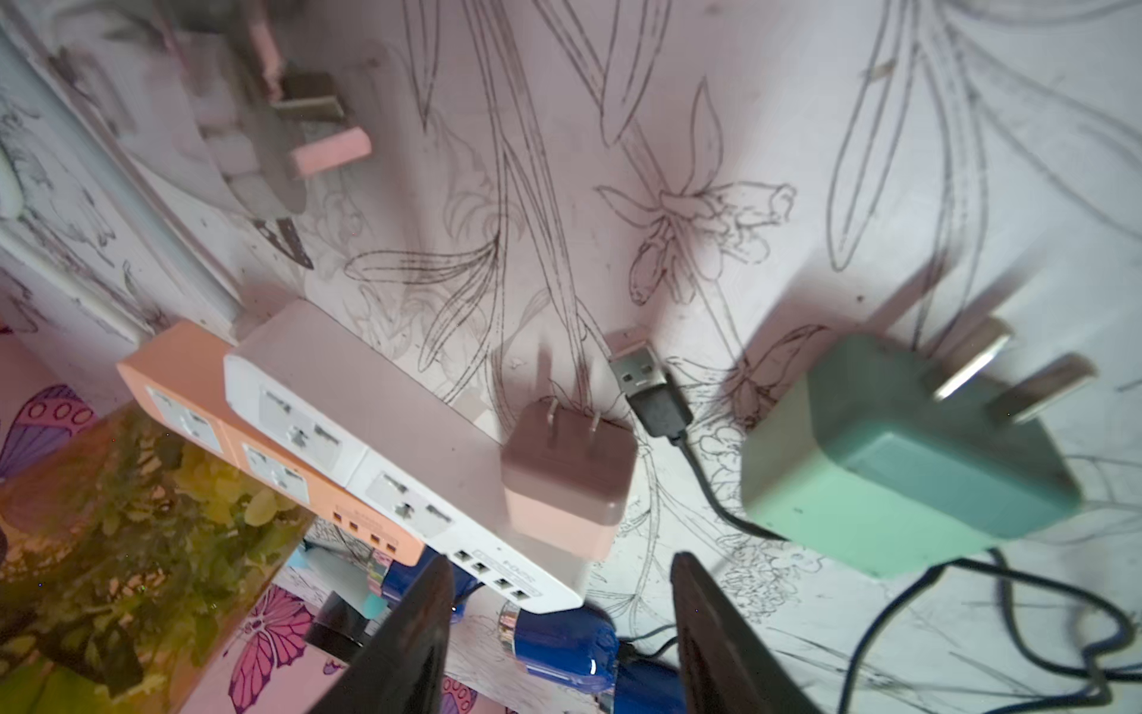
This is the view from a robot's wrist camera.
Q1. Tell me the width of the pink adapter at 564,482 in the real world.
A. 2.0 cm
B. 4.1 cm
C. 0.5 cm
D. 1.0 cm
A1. B

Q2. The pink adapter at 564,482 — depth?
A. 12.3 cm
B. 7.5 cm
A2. A

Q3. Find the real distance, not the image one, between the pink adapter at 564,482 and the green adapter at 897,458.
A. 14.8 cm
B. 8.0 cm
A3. B

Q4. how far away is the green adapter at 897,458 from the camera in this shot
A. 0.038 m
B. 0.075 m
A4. B

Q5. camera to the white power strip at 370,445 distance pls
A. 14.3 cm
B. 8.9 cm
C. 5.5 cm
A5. A

